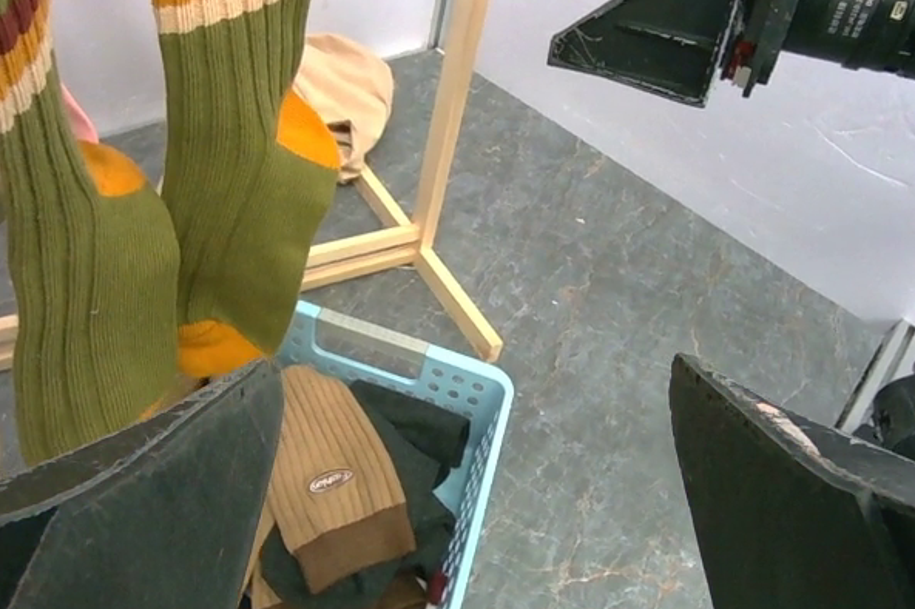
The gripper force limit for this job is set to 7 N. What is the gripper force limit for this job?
The gripper force limit for this job is 7 N.
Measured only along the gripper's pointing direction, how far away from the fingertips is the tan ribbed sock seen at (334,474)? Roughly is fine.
About 0.09 meters
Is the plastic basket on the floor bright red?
No, it is light blue.
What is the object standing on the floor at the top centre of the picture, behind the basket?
It is a light wooden rack or stand.
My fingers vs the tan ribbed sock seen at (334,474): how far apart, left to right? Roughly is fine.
Left by 0.09 meters
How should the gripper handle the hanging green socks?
Grip the fabric gently, without snagging it.
